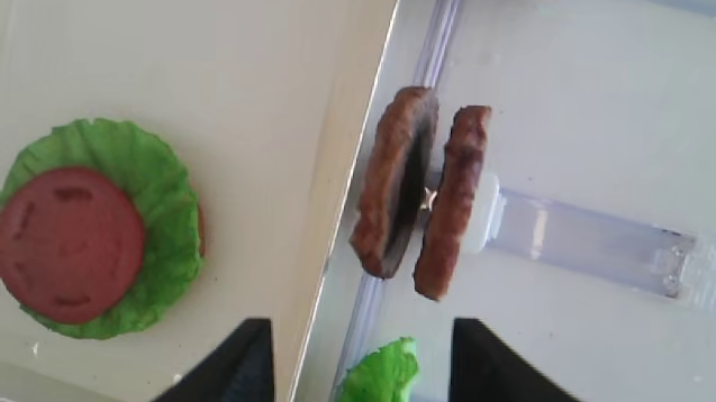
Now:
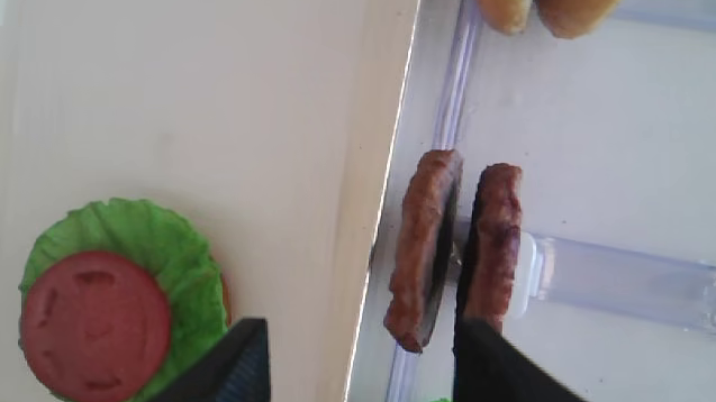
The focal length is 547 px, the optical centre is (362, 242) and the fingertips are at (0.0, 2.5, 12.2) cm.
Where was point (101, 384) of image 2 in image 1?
[71, 301]
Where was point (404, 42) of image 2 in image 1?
out of view
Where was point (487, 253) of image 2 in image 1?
[450, 172]
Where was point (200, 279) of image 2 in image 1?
[177, 204]
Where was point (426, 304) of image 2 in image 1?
[392, 229]
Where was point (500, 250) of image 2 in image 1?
[463, 171]
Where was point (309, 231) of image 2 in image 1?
[288, 168]
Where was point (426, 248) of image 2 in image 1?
[395, 168]
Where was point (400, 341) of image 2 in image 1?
[364, 261]
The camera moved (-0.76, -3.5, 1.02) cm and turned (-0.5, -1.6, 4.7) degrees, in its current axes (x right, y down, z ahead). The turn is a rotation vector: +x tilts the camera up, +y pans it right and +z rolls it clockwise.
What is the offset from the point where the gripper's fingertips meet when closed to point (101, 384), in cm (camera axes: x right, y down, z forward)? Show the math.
In image 1: (71, 301)
Lens distortion: small
Corrected for the turn = (71, 301) rotated by (0.5, 1.6, -4.7) degrees = (96, 318)
Disparity in y = 318 - 384 = -66 px
Pixels from centre = 318 - 242 = 76 px
Depth = (focal length * move down - pixels from centre * move ahead) / disparity = (547 * (-3.5) - 76 * 1.02) / (-66) = (-1914.5 - 77.52) / (-66) = -1992.02 / (-66) = 30.2 cm
Right of the camera = (x - centre x) * depth / focal length = (101 - 362) * 30.2 / 547 = -14.4 cm
Down from the camera = (y - centre y) * depth / focal length = (384 - 242) * 30.2 / 547 = 7.8 cm
Offset = (right, down, depth) - fingertips = (-14.4, 7.8, 30.2) - (0.0, 2.5, 12.2) = (-14.4, 5.3, 18.0) cm
Is that point where the fingertips would close? no
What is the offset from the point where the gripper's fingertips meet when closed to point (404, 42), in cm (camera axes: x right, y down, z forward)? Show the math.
In image 1: out of view, so can't triangulate
Depth by eye ~ 29.0 cm
Right of the camera = (x - centre x) * depth / focal length = (404 - 362) * 29.0 / 547 = 2.2 cm
Down from the camera = (y - centre y) * depth / focal length = (42 - 242) * 29.0 / 547 = -10.6 cm
Offset = (right, down, depth) - fingertips = (2.2, -10.6, 29.0) - (0.0, 2.5, 12.2) = (2.2, -13.1, 16.8) cm
Is that point where the fingertips would close? no
